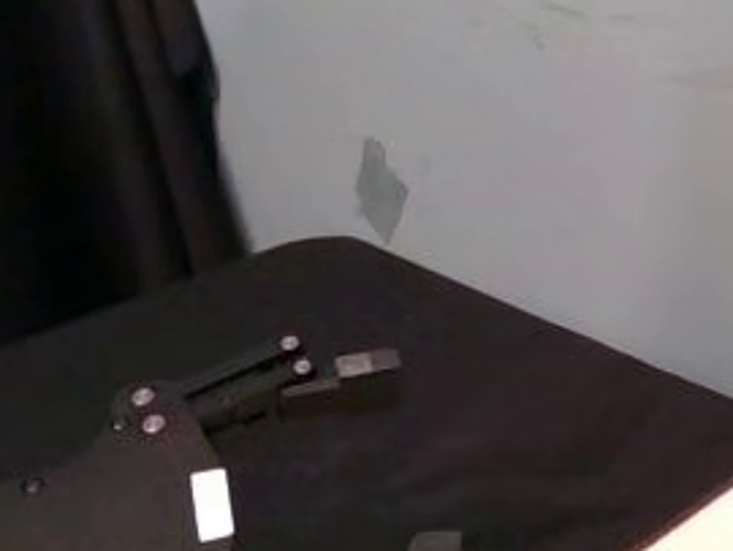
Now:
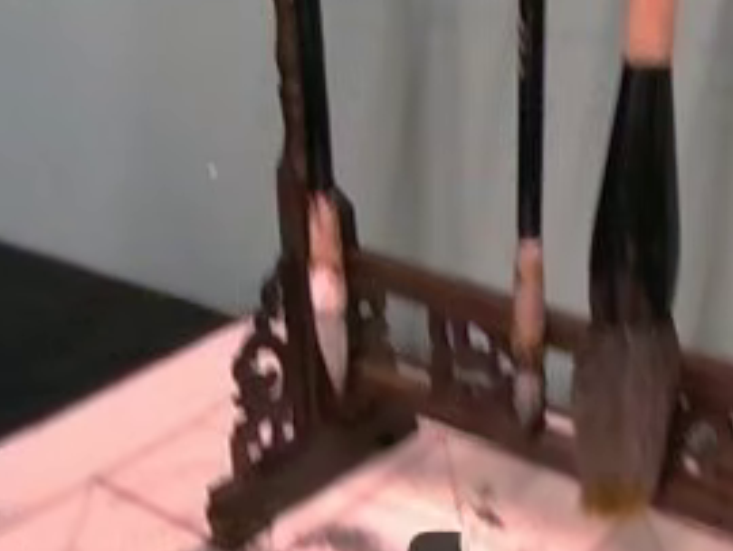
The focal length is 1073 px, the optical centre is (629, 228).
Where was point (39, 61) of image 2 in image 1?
[567, 131]
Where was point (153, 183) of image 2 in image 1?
[690, 267]
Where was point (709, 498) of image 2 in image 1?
out of view
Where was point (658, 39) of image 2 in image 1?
out of view
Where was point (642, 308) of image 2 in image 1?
out of view
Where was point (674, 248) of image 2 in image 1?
out of view
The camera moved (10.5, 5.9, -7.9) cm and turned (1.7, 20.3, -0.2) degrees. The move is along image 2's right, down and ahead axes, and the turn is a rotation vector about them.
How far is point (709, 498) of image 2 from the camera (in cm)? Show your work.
Match in image 1: out of view, so can't triangulate
Estimated depth ≈ 32.9 cm
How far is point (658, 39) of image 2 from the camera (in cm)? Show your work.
Match in image 1: out of view, so can't triangulate
Estimated depth ≈ 26.9 cm
